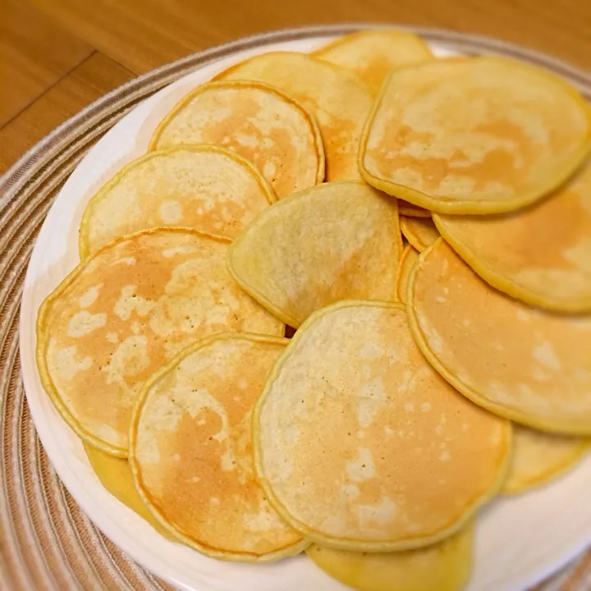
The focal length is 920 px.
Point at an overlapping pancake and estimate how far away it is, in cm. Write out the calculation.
Pixel: (371, 436)
Endpoints: (285, 352), (462, 524)
Apparent size = √((462 − 285)² + (524 − 352)²) = 247 px
True size ≈ 9.3 cm
Depth = focal length × true size / apparent size = 920 × 9.3 / 247 = 34.6 cm
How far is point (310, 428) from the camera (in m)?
0.350
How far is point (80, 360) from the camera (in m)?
0.376
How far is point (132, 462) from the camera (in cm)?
35.0
